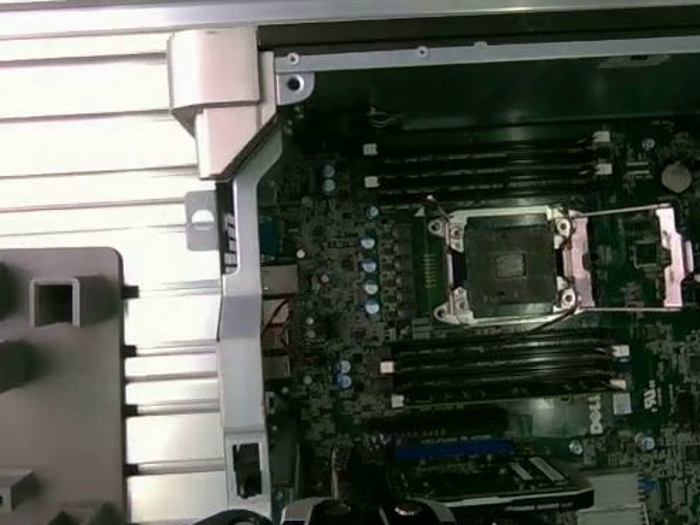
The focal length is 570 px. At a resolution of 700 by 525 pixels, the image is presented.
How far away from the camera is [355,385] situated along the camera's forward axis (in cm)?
36.3

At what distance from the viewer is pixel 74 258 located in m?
0.37

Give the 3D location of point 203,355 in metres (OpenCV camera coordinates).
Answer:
(-0.098, 0.062, 0.376)

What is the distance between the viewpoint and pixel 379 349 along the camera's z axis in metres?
0.35

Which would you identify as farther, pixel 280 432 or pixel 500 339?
pixel 500 339

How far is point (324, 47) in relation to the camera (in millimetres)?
214

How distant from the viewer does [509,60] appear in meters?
0.22

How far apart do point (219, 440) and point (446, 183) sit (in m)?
0.23

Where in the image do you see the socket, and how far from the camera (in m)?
[509, 266], 0.368 m

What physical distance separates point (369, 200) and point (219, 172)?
0.518ft

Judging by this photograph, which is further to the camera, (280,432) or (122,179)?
(122,179)

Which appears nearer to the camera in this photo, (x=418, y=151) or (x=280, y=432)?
(x=280, y=432)

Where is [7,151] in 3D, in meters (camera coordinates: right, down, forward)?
(-0.232, -0.076, 0.368)

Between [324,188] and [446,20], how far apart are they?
15.8 cm

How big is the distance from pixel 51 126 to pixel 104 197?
2.38 inches

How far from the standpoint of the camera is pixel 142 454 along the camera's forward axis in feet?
1.22

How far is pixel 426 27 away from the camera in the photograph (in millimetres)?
216

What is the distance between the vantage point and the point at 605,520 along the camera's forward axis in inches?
14.44
